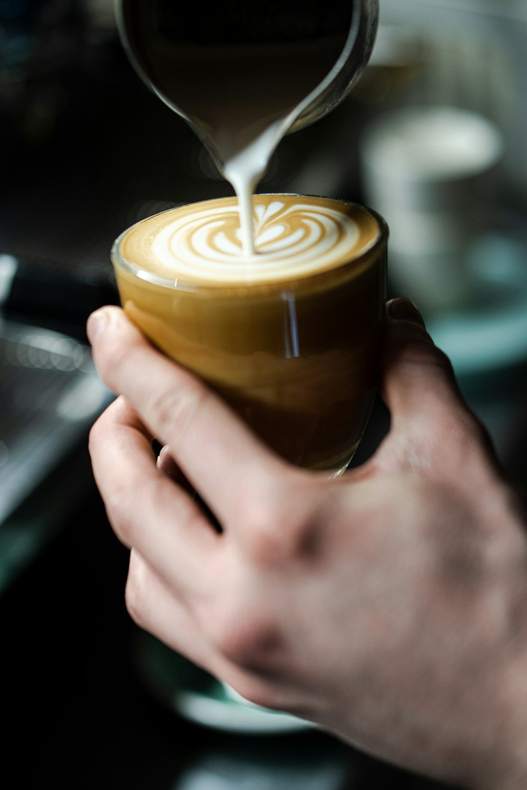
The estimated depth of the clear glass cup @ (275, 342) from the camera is 379 mm.
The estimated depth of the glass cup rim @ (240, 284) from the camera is 378 mm.
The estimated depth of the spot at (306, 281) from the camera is 375 mm.
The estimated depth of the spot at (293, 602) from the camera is 340 mm.
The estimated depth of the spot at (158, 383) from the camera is 370 mm.
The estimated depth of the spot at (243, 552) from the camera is 342 mm.
